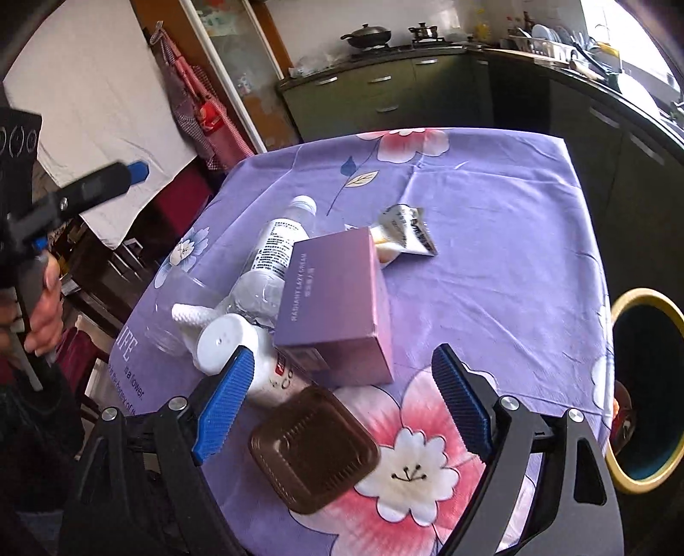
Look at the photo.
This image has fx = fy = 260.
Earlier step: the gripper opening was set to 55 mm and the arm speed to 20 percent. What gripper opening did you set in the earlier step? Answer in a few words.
55 mm
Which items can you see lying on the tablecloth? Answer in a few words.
Clear bottle, box, white-lidded container, plastic tray, crumpled wrapper
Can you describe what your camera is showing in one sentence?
A gripper with blue pads reaches over a table with a flowered cloth, where a box, a bottle, a tray and other packaging are gathered, with a kitchen counter behind.
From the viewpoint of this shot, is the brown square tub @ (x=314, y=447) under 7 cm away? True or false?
false
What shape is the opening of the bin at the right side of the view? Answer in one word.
Round
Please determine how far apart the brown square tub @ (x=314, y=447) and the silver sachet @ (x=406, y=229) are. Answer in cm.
A straight line from the brown square tub @ (x=314, y=447) to the silver sachet @ (x=406, y=229) would be 18.6 cm long.
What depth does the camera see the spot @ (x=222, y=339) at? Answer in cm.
The spot @ (x=222, y=339) lies at roughly 13.3 cm from the camera.
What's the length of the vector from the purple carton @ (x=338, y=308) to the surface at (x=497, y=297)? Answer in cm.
The purple carton @ (x=338, y=308) and the surface at (x=497, y=297) sit about 13.6 cm from each other.
